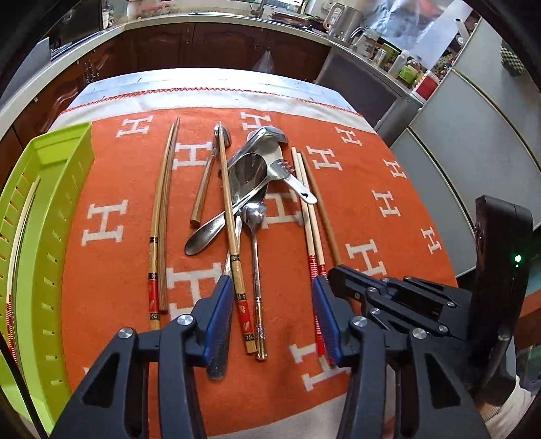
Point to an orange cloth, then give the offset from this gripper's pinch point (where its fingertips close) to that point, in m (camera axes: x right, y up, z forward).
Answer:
(118, 188), offset (-0.150, 0.075, 0.034)

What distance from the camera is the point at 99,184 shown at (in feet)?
0.52

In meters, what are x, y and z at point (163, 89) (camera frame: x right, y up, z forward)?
(-0.182, 0.240, 0.262)

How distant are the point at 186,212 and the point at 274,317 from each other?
0.385 feet

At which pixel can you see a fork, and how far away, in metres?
(280, 166), 0.211 metres

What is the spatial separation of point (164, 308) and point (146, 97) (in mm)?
320

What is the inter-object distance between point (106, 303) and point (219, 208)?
0.435 ft

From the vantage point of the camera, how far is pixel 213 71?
34.5cm

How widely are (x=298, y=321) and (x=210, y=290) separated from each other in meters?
0.07

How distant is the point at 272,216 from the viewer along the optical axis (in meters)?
0.20

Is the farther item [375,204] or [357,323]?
[375,204]

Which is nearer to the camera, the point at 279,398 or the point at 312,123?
the point at 279,398

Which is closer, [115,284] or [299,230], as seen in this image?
[115,284]

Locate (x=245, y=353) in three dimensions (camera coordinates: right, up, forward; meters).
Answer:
(-0.018, -0.092, 0.135)

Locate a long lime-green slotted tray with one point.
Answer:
(64, 216)

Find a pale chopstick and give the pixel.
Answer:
(20, 230)

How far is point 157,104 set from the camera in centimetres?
23.9

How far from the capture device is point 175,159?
20.0 cm

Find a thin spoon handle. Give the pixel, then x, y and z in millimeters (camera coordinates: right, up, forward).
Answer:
(256,280), at (-10, -41, 162)

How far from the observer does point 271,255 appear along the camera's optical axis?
180mm

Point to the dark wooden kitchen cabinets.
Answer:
(202,44)

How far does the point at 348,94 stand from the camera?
785 mm

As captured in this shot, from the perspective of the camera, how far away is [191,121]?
0.24 m
